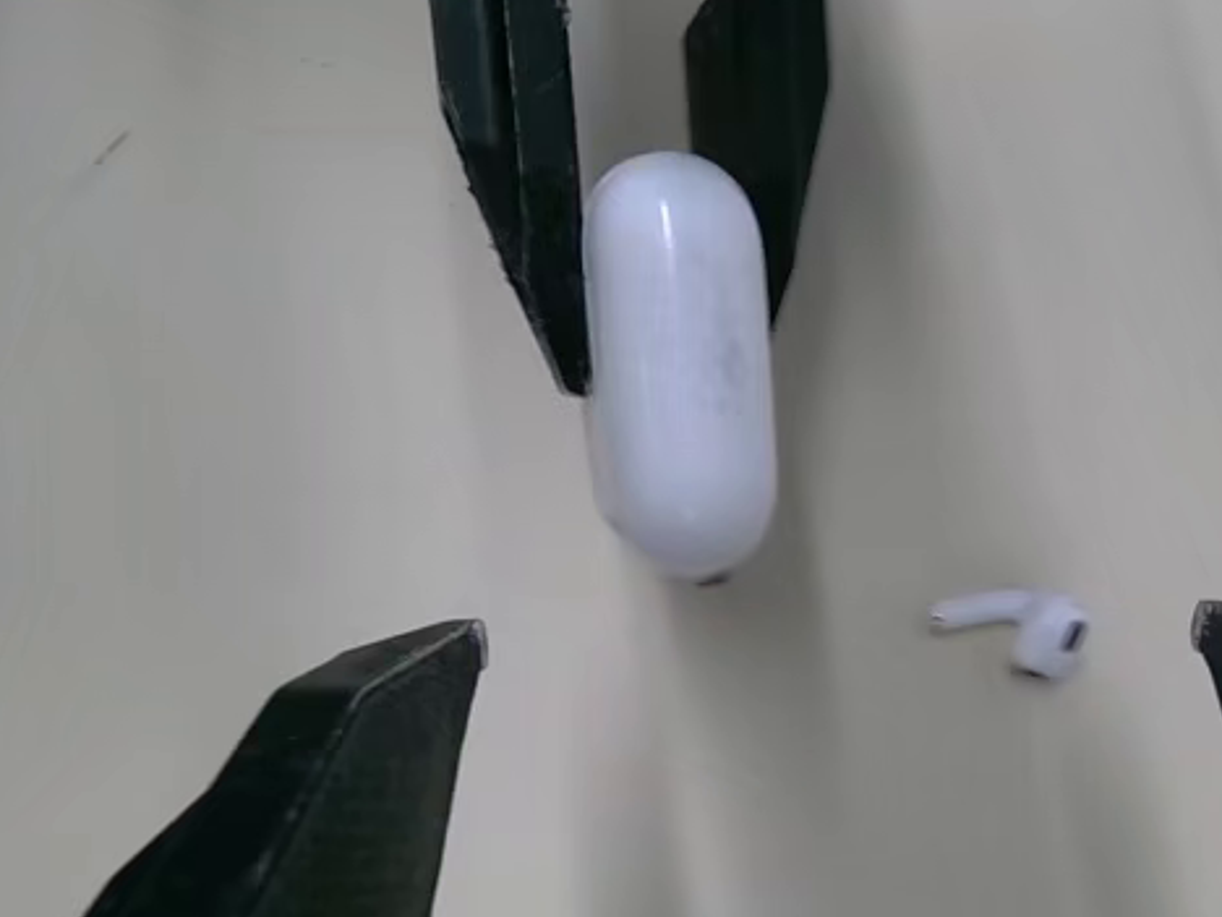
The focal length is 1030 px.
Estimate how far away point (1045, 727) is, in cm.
19.9
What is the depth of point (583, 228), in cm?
12.0
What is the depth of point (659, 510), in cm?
11.2
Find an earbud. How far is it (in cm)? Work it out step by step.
Location: (1053, 620)
Edge pixels: (934, 610), (1081, 643)
Apparent span = sqrt((1081 - 934)**2 + (643 - 610)**2) = 151 px
True span ~ 3.0 cm
Distance from the camera = focal length * true span / apparent span = 1030 * 3.0 / 151 = 20.5 cm
